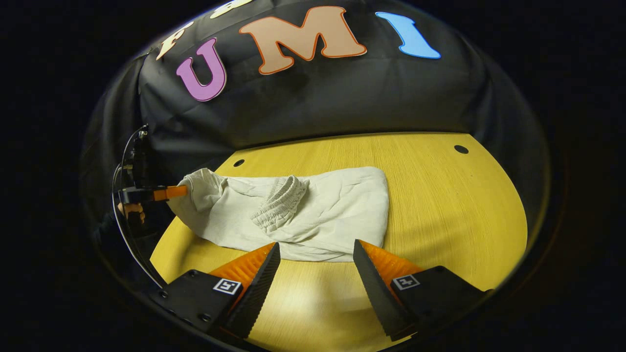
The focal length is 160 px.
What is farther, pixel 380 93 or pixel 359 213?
pixel 380 93

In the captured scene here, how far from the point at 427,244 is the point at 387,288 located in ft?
0.67

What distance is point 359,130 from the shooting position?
1.859 ft

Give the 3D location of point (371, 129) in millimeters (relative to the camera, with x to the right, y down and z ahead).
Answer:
(226, -224, 554)

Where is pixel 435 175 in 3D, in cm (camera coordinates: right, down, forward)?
(31.0, -1.4, 31.1)

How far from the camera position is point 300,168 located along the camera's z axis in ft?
1.57

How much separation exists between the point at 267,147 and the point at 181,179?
644mm

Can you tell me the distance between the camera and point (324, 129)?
59.3cm

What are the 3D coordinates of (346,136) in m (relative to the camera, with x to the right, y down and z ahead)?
(0.130, -0.192, 0.583)

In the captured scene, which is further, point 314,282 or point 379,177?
point 379,177

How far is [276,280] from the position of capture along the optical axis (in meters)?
0.22

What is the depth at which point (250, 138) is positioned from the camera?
0.64m

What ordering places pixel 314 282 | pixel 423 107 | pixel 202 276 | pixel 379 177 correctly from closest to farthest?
pixel 202 276 → pixel 314 282 → pixel 379 177 → pixel 423 107

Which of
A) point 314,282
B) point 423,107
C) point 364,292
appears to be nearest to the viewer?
point 364,292

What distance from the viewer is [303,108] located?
1.712 feet

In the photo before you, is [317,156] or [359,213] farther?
[317,156]

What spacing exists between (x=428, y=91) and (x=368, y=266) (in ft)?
2.03

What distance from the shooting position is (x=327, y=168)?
0.45 metres

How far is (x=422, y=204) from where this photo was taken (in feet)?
0.86

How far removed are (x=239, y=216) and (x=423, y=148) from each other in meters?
0.59

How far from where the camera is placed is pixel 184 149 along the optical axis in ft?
2.06

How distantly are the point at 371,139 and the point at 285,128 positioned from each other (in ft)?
1.11

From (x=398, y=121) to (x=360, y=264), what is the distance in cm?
57.2
